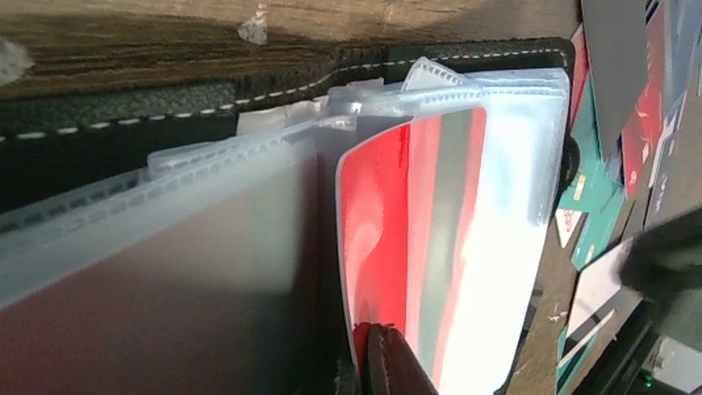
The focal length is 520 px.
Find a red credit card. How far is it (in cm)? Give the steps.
Pixel: (644, 128)
Endpoints: (627, 198), (666, 27)
Size in pixels = √((666 − 627)² + (198 − 27)²) = 175 px
Actual size ≈ 8.9 cm
Distance from the camera = focal length × actual size / size in pixels = 520 × 8.9 / 175 = 26.4 cm
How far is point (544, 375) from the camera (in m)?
0.246
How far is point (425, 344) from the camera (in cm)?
11.9
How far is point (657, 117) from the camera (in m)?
0.281
